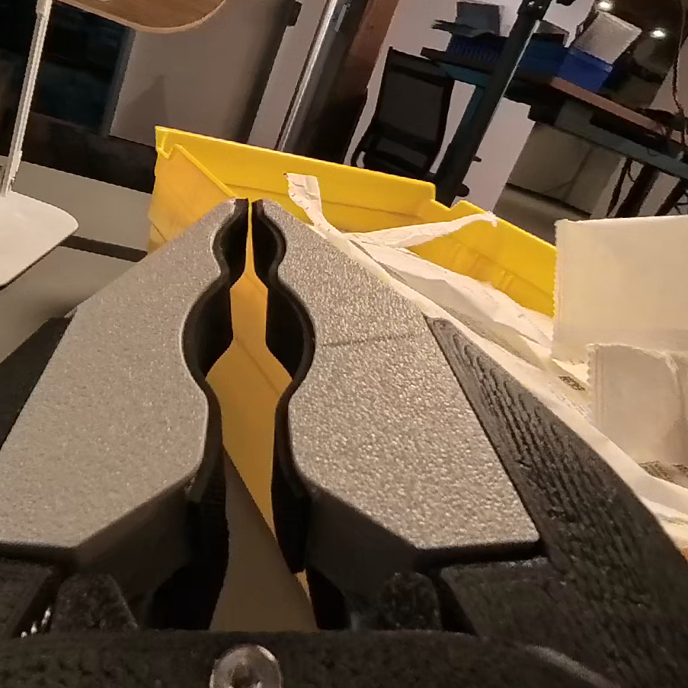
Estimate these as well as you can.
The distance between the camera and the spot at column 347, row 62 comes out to 2712 mm.
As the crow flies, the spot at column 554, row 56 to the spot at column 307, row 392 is 2212 mm.
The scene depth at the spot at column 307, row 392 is 85 mm.
